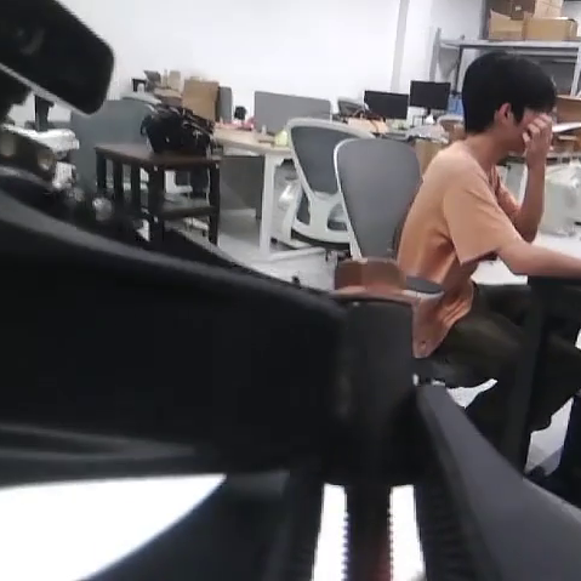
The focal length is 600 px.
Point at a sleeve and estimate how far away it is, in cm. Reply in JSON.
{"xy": [482, 229], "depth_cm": 144.8}
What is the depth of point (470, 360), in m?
1.66
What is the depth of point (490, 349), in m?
1.63
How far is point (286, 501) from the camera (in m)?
0.08
